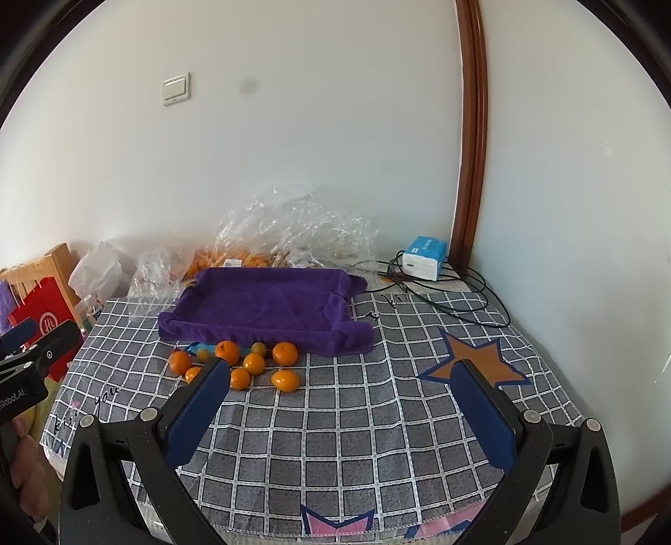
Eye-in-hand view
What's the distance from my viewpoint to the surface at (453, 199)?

68.0 cm.

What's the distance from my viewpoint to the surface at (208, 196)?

61.3 cm.

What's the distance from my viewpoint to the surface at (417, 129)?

57.4 cm.

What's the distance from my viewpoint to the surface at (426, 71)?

48.3 cm.

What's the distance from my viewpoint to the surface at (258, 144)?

56.3 cm.

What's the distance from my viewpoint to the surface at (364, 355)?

40.5 cm.

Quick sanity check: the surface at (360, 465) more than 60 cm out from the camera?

No.

